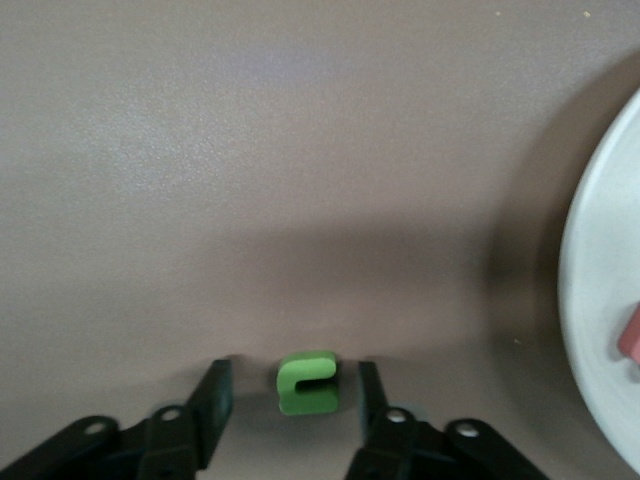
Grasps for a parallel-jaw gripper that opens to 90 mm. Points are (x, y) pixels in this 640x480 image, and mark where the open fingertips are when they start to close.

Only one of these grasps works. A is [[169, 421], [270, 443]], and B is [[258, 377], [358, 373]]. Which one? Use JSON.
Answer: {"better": "B", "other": "misses"}

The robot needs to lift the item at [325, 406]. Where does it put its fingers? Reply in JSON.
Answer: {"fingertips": [[254, 382], [363, 376]]}

